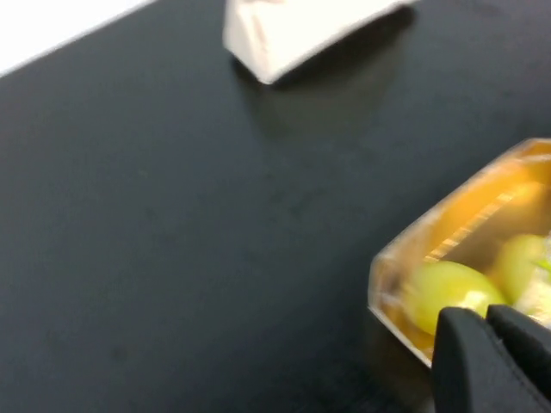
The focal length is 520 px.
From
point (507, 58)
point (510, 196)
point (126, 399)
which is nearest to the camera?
point (126, 399)

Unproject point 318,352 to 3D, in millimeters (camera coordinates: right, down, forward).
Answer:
(28, 83, 322)

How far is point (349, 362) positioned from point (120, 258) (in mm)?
169

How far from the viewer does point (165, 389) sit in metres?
0.313

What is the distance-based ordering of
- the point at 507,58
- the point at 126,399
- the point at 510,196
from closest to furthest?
1. the point at 126,399
2. the point at 510,196
3. the point at 507,58

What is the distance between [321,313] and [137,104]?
23.8 centimetres

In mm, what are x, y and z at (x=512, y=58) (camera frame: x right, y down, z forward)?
(209, -139, 460)

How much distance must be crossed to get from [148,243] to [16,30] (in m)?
0.273

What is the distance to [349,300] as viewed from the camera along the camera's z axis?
13.37 inches

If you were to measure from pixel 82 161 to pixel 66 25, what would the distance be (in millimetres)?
175

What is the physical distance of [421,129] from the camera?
0.418 metres

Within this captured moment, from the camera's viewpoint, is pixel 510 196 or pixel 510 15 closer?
pixel 510 196

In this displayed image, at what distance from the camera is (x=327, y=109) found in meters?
0.432

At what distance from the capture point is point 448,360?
10.2cm

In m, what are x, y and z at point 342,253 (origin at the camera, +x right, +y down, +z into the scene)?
(0.048, 0.024, 0.359)

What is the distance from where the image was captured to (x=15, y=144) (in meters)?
0.419

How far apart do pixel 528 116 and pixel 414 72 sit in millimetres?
99

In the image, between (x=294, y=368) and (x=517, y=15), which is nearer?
(x=294, y=368)

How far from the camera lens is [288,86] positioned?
0.448 metres

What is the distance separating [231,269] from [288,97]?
0.167 metres

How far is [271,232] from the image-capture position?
36.9 centimetres

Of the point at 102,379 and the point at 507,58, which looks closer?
the point at 102,379

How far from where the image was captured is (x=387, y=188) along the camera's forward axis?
38.7cm
